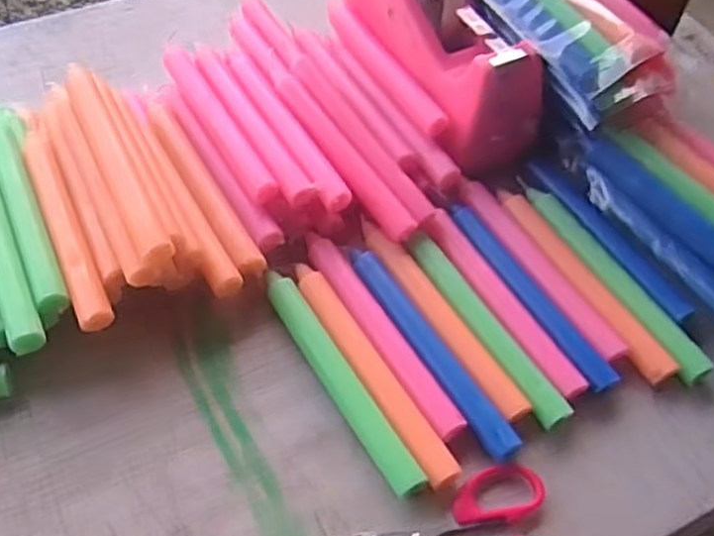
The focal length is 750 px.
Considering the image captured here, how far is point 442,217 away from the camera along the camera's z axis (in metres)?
0.513

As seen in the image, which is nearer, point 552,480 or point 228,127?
point 552,480

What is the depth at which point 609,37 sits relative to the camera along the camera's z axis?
0.504 m

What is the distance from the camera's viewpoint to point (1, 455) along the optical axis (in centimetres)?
40.7

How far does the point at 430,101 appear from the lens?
53.8 cm

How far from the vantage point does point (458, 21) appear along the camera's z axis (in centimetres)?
54.1

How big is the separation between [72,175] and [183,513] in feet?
0.725

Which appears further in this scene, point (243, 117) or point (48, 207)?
point (243, 117)

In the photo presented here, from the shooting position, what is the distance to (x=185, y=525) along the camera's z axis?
0.397 m

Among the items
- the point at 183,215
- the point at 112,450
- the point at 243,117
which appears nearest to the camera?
the point at 112,450

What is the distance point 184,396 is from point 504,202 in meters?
0.257

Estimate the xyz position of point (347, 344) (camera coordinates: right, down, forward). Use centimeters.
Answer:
(-0.7, 4.6, 45.7)

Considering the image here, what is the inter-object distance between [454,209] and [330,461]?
0.198m

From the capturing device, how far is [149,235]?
1.376ft

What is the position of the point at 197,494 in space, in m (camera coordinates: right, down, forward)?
(-0.088, 0.125, 0.408)

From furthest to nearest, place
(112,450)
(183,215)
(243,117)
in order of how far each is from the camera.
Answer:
(243,117) → (183,215) → (112,450)

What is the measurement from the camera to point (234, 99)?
20.56 inches

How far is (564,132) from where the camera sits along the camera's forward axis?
53.5 centimetres

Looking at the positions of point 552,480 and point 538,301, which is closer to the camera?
point 552,480

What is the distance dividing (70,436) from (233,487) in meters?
0.098

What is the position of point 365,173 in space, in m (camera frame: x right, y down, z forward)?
(0.005, -0.063, 0.503)

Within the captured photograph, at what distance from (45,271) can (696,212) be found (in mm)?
401

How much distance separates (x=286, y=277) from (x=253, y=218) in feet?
0.151
